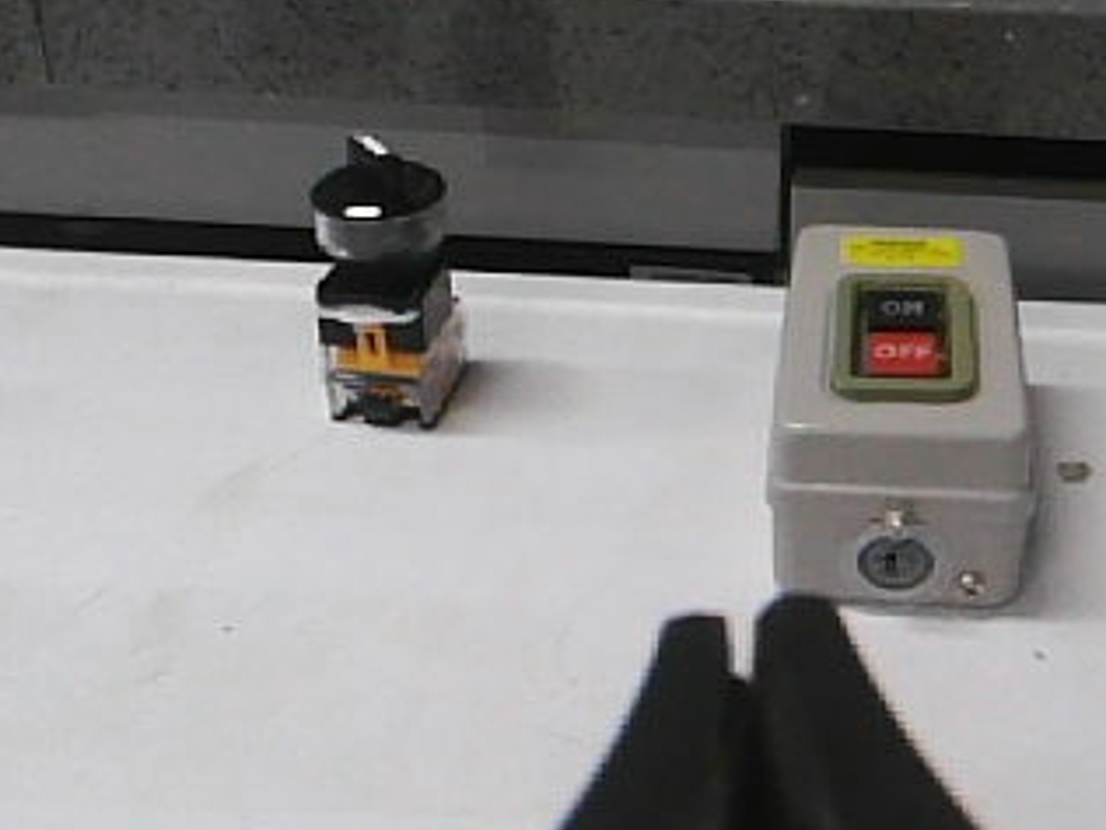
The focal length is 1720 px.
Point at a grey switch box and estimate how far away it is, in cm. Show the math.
Pixel: (904, 415)
Edges: (774, 412), (1029, 421)
Size in pixels = √((1029 - 774)² + (421 - 412)²) = 255 px
Physical size ≈ 5.6 cm
Depth = focal length × physical size / size in pixels = 1720 × 5.6 / 255 = 37.8 cm
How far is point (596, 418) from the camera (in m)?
0.47
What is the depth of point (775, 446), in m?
0.38
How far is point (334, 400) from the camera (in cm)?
46.7
